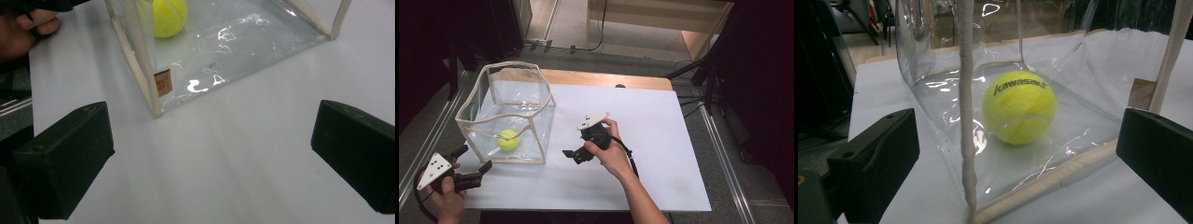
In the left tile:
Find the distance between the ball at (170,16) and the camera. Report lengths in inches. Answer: 10.2 inches
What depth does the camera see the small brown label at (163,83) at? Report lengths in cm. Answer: 20.0 centimeters
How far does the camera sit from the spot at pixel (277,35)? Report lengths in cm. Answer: 27.3 centimeters
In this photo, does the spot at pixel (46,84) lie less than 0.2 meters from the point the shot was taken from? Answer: no
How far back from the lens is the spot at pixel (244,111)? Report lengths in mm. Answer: 223 millimeters
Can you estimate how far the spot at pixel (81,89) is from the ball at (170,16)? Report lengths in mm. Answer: 149 millimeters
